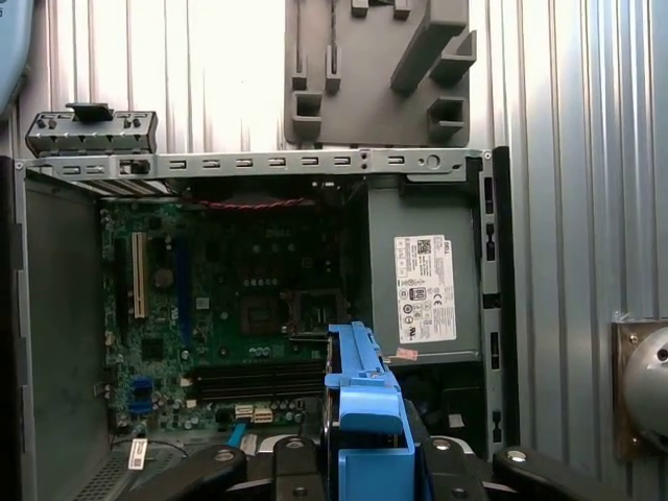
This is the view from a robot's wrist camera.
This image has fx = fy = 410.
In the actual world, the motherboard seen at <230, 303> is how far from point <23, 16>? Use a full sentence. A straight line from the motherboard seen at <230, 303> to point <23, 16> would be 34.9 centimeters long.
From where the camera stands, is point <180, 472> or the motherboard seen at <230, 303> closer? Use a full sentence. When point <180, 472> and the motherboard seen at <230, 303> are compared by distance to the camera, the closer is point <180, 472>.
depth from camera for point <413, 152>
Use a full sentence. Seen from the camera, point <413, 152> lies at a depth of 28.7 centimeters.
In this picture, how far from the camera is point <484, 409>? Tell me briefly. The picture puts point <484, 409> at a depth of 30.0 centimeters.
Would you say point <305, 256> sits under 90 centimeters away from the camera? yes
